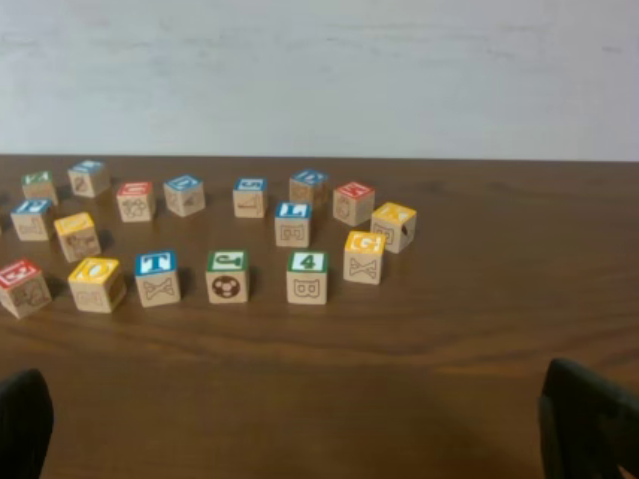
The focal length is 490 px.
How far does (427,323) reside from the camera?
0.36 meters

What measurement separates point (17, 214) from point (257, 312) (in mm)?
253

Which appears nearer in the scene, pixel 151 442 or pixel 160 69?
pixel 151 442

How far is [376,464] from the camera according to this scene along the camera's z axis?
0.861 ft

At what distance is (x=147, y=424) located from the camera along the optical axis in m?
0.28

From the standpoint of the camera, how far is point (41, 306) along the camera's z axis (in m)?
0.36

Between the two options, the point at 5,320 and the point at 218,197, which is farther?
the point at 218,197

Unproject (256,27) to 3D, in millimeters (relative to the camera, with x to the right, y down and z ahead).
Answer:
(-72, -238, 536)

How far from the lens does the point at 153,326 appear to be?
350mm

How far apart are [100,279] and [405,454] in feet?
0.78

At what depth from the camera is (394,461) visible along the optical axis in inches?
10.41

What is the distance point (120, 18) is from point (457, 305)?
476mm

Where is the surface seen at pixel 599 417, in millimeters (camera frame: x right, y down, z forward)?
(44, 28, 80)

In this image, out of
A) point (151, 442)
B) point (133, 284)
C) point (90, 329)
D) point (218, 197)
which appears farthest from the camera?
point (218, 197)

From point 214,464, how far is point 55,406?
4.37 inches

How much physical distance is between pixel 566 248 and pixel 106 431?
1.306 feet

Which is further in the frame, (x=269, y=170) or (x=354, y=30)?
(x=269, y=170)

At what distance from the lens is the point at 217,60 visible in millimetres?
555

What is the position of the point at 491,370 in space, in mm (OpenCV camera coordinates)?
(111, 85, 321)

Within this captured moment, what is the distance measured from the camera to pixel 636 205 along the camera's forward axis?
51.6cm

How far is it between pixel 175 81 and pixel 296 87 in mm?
146

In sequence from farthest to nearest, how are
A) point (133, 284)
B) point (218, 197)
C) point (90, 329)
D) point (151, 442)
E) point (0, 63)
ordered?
point (0, 63), point (218, 197), point (133, 284), point (90, 329), point (151, 442)

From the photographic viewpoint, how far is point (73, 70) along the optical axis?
0.56 m
